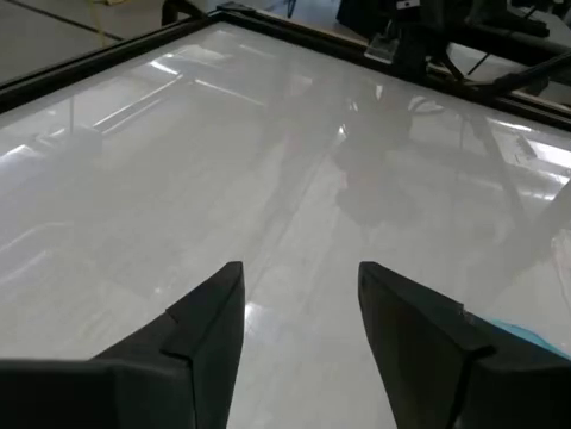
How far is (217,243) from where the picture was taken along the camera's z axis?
0.307 meters

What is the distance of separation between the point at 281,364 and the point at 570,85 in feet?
2.501

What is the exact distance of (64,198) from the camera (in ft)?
1.004

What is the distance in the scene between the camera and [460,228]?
1.302 feet

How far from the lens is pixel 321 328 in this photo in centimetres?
26.9

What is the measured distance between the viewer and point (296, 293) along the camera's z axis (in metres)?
0.287

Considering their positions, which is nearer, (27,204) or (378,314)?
(378,314)

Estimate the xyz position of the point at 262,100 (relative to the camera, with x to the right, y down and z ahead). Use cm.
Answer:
(-3.2, -15.4, 52.2)

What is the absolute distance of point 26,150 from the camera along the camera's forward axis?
0.338 metres

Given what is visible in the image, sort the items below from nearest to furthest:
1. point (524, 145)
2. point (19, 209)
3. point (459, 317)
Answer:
point (459, 317) → point (19, 209) → point (524, 145)

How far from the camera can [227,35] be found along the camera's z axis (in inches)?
27.54

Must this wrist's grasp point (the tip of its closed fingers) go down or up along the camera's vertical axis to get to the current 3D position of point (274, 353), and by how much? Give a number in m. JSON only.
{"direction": "down", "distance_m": 0.069}

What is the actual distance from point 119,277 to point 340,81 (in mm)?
504

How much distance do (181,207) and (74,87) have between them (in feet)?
0.795

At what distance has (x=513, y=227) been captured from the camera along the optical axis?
1.379ft

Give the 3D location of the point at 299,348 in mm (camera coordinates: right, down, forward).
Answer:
(9, 88, 253)

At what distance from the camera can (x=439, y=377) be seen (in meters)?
0.067

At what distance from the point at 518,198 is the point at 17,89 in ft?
1.892

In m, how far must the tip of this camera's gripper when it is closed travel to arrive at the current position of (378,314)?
0.025

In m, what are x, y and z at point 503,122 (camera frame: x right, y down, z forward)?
(0.365, -0.155, 0.660)

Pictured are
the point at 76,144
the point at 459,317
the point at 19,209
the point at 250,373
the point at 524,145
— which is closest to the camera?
the point at 459,317

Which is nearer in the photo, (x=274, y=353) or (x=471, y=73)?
(x=274, y=353)

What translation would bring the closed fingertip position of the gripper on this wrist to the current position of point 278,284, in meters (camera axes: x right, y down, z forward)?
(-0.010, 0.032, 0.180)

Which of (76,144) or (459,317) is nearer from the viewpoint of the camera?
(459,317)

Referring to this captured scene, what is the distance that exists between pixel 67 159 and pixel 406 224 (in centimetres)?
32.6

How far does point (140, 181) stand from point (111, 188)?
0.089ft

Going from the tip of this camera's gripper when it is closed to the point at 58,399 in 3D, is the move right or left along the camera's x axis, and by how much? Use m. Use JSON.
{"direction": "left", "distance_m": 0.026}
